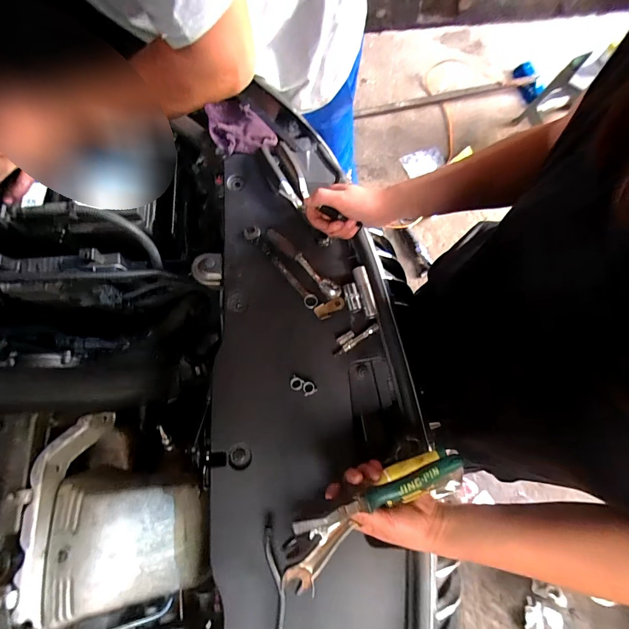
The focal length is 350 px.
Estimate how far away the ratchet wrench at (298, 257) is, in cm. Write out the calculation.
Edge pixels: (268, 228), (337, 297)
Actual size parallel to the image plane ≈ 14.6 cm
Size in pixels = sqrt((337 - 268)^2 + (297 - 228)^2) = 98 px
Distance from the camera = focal length * actual size / size in pixels = 350 * 14.6 / 98 = 52.1 cm
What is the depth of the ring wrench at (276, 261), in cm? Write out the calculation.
Edge pixels: (247, 227), (314, 308)
Actual size parallel to the image plane ≈ 16.0 cm
Size in pixels = sqrt((314 - 247)^2 + (308 - 227)^2) = 105 px
Distance from the camera = focal length * actual size / size in pixels = 350 * 16.0 / 105 = 53.3 cm
